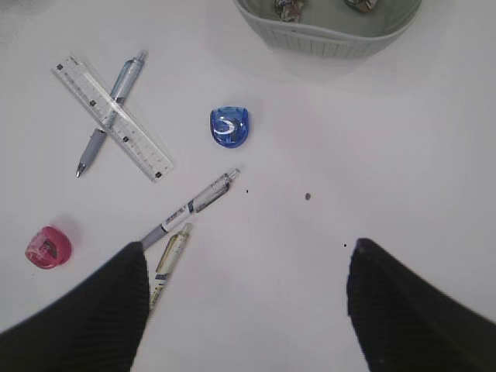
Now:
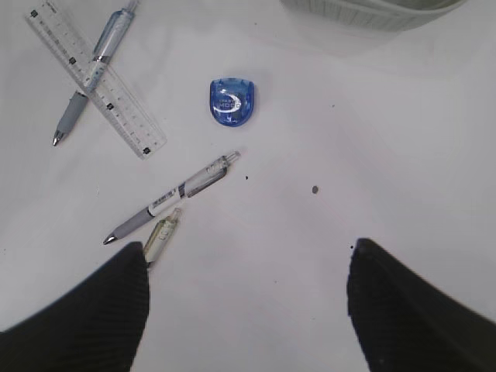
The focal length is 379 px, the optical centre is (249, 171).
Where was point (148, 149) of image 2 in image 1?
[159, 174]
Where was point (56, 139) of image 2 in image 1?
[79, 172]
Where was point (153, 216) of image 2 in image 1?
[167, 232]
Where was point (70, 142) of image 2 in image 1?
[92, 173]
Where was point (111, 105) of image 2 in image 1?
[126, 138]
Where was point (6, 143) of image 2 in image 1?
[35, 178]
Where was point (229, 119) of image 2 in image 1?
[228, 141]
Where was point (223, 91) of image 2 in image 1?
[221, 118]
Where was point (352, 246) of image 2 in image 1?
[346, 246]
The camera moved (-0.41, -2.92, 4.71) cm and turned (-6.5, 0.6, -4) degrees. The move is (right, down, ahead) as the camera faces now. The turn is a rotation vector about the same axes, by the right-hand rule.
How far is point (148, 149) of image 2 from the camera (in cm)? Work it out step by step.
Match in image 1: (159, 174)
Lens distortion: small
With the camera's turn undone = (159, 174) rotated by (6.5, -0.6, 4) degrees = (156, 124)
Shift in y = 124 - 149 = -25 px
Pixels from centre = 124 - 171 = -47 px
Depth = (focal length * move down - pixels from centre * move ahead) / shift = (379 * (-2.92) - (-47) * 4.71) / (-25) = (-1106.68 - (-221.37)) / (-25) = -885.31 / (-25) = 35.4 cm
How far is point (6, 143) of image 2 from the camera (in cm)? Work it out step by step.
Match in image 1: (35, 178)
Lens distortion: small
With the camera's turn undone = (35, 178) rotated by (6.5, -0.6, 4) degrees = (30, 120)
Shift in x = 30 - 6 = 24 px
Pixels from centre = 30 - 249 = -219 px
Depth = (focal length * move right - pixels from centre * move ahead) / shift = (379 * (-0.41) - (-219) * 4.71) / 24 = (-155.39 - (-1031.49)) / 24 = 876.1 / 24 = 36.5 cm
